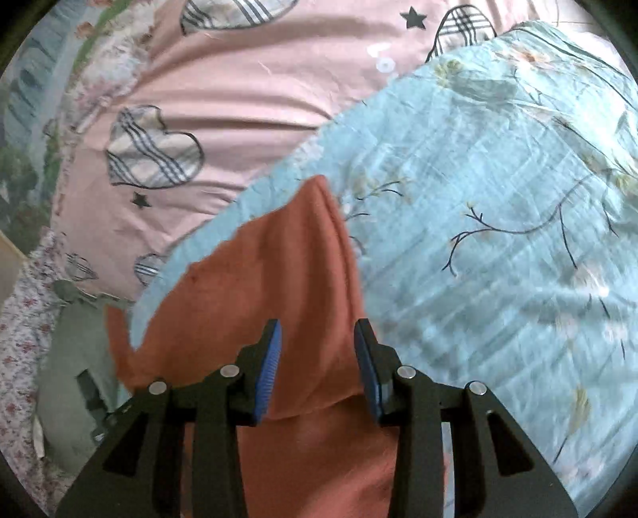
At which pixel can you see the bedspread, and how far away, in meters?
[499, 199], 0.147 meters

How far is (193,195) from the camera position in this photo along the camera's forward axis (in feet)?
1.296

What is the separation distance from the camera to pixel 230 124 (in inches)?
12.41

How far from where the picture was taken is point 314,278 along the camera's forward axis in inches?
8.55

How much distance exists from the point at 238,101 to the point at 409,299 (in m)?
0.349

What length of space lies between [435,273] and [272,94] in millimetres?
326

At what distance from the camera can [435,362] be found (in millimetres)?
137

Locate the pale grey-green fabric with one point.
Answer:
[76, 359]

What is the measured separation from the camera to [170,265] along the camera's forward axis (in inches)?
18.38

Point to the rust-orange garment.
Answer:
[279, 259]

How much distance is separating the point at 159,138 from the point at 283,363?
385 mm

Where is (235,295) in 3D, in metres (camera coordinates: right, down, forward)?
(-0.102, 0.040, 0.299)

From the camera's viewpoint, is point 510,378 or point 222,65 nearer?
point 510,378

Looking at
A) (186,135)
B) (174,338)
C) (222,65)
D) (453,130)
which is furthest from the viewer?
(174,338)

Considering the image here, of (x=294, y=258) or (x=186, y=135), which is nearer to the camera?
(x=294, y=258)

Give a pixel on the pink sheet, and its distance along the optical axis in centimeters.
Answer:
(239, 80), 27.6 centimeters

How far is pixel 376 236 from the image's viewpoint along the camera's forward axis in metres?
0.208

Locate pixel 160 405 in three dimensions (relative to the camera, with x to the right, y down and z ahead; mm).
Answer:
(-50, 45, 57)

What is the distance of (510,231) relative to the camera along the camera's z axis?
13.4cm

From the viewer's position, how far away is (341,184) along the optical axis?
268mm

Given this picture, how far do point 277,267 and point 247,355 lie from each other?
0.564ft
